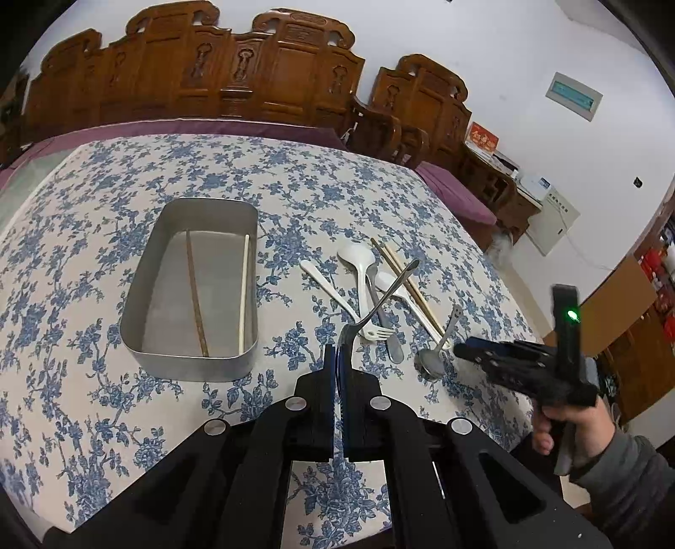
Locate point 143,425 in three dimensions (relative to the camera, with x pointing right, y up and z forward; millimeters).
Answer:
(-167, -119, 154)

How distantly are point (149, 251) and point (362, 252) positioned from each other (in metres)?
0.272

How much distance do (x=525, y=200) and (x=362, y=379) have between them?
5.953 ft

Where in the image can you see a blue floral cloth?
(105, 422)

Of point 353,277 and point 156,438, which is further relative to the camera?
point 353,277

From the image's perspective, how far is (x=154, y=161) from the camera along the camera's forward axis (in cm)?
39.7

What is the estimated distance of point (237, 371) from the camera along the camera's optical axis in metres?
0.202

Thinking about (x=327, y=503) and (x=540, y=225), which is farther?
(x=540, y=225)

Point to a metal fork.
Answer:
(379, 298)

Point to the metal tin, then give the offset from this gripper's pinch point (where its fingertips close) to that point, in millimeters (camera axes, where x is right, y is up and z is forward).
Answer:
[139, 296], offset (-191, 26, 68)

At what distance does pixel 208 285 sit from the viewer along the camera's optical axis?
269mm

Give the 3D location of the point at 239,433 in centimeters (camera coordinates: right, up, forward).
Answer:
(-3.1, -4.7, 7.0)

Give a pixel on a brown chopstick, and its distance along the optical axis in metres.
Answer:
(194, 292), 0.258 metres

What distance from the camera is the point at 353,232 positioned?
0.428 m

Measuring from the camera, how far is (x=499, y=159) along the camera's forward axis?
1.466 meters

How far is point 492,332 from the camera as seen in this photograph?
381 millimetres

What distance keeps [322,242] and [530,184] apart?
1.868 metres

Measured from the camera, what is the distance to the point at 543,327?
1.397 meters

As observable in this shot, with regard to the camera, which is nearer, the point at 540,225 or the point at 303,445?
the point at 303,445

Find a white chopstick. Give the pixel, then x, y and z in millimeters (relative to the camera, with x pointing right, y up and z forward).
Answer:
[243,292], at (-105, -5, 280)

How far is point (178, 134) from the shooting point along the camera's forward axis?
503 mm

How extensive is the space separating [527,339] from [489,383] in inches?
7.62
